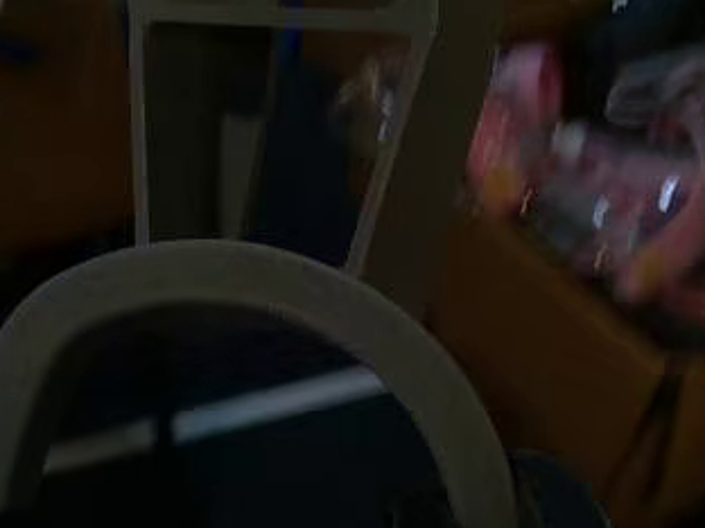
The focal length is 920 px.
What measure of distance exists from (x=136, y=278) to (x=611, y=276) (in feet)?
2.373

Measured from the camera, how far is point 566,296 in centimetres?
78.2

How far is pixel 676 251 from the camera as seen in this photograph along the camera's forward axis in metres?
0.784

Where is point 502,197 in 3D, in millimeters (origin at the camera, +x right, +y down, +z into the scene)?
(138, -60, 849)

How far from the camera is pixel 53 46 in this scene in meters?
0.616

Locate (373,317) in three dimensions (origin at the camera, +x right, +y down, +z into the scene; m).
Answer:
(0.002, 0.005, 0.087)

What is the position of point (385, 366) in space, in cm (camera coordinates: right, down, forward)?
(0.3, 1.0, 9.0)

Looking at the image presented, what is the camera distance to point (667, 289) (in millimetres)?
782

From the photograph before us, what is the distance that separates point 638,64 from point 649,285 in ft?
1.005

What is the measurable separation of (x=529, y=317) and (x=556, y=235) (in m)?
0.077

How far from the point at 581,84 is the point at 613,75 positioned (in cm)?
4.5

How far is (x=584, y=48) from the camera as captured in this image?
1.053m

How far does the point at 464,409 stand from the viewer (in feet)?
0.299

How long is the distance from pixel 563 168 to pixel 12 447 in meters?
0.827

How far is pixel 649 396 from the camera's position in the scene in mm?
728

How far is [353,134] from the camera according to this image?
3.081ft

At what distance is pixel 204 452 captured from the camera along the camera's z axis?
3.473ft
